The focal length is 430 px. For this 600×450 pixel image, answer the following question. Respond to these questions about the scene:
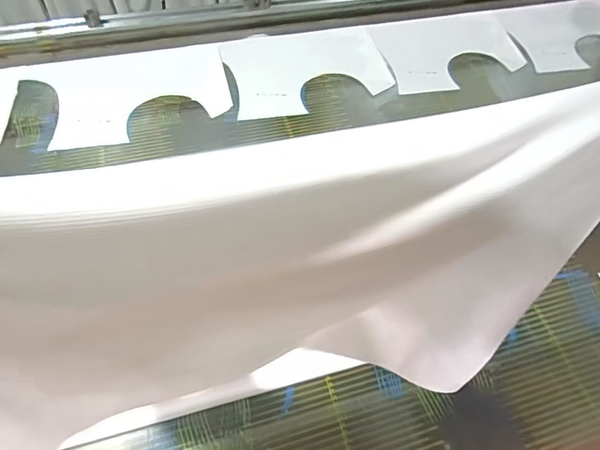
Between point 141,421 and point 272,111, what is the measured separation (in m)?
0.705

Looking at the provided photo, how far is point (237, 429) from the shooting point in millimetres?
624

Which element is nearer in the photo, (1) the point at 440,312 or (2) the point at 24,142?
(1) the point at 440,312

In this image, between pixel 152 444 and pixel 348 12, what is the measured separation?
3.930 ft

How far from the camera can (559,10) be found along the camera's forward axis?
129.3cm

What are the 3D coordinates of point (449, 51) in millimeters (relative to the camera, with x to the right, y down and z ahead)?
(414, -482, 1185)

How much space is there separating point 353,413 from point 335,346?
200mm

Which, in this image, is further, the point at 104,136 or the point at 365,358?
the point at 104,136

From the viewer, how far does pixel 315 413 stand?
64.5 cm

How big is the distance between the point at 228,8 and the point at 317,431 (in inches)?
43.97

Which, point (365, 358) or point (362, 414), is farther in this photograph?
point (362, 414)

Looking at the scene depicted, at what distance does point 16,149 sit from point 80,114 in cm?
15.4

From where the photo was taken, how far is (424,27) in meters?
1.213

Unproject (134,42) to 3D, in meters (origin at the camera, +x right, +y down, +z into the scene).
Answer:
(-0.464, -0.511, 1.197)

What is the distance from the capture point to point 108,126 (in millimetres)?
963

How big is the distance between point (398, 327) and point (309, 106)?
0.678m

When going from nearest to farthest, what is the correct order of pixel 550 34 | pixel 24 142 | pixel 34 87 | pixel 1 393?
pixel 1 393
pixel 24 142
pixel 34 87
pixel 550 34

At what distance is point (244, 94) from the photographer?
1.043 meters

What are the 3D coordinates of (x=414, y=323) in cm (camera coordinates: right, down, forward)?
(13.0, 11.2, 48.5)

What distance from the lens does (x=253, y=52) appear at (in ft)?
3.784

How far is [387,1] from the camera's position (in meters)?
1.298

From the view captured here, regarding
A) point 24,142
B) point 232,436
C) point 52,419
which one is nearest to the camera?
point 52,419

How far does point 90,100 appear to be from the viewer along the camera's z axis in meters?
1.015
